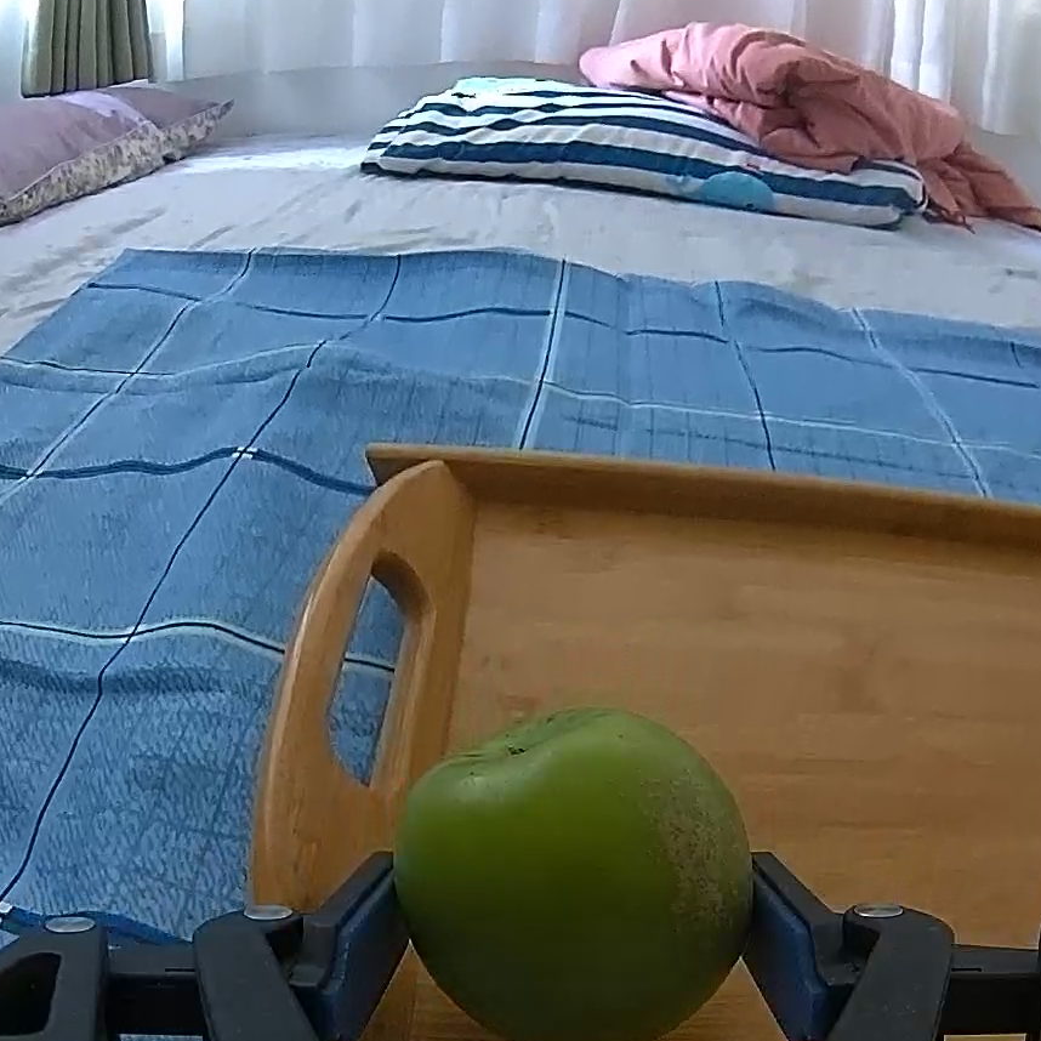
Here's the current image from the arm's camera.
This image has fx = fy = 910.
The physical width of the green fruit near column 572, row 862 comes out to five centimetres.
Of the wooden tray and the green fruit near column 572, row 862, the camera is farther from the wooden tray.
